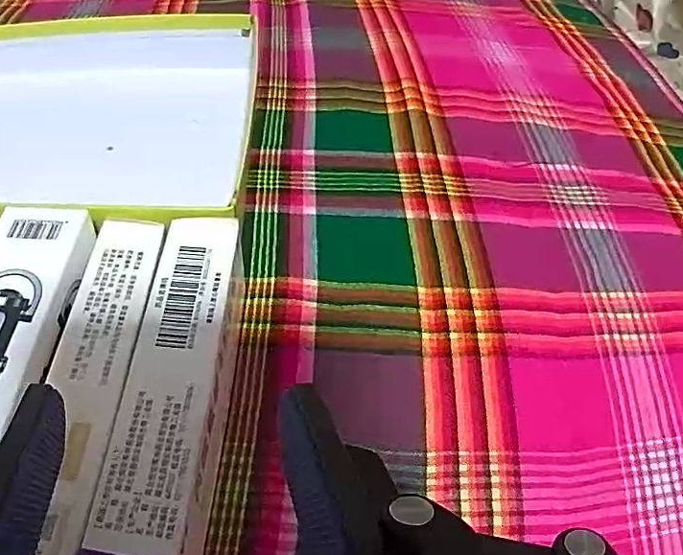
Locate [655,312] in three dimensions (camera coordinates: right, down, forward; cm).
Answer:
(13.3, 1.5, 22.3)

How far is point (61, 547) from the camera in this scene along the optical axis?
113 millimetres

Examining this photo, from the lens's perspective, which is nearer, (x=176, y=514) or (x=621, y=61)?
(x=176, y=514)

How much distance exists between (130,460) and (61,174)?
16.0 cm

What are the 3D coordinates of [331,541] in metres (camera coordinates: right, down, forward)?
(0.000, 0.038, 0.081)

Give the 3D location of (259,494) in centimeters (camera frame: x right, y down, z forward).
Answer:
(-2.1, 6.2, 16.1)

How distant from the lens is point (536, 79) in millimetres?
337

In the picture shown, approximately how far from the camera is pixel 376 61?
1.084 ft

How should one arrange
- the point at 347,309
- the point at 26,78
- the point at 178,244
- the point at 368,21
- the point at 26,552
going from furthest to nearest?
the point at 368,21
the point at 26,78
the point at 347,309
the point at 178,244
the point at 26,552

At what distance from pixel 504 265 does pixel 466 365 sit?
0.168 feet

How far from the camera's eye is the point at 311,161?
261 millimetres

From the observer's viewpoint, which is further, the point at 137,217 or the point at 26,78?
the point at 26,78

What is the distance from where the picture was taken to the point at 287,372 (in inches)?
7.46

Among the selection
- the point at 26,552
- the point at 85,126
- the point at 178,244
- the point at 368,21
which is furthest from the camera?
the point at 368,21

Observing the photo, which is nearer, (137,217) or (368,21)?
(137,217)

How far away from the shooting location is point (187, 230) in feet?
0.580

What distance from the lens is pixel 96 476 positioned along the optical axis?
124mm

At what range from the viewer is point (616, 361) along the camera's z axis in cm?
20.5

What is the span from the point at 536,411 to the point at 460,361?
0.105ft

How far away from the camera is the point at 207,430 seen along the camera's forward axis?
0.143 metres

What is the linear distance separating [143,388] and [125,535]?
0.039m

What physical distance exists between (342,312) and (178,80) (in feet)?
0.548

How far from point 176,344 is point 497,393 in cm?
10.7
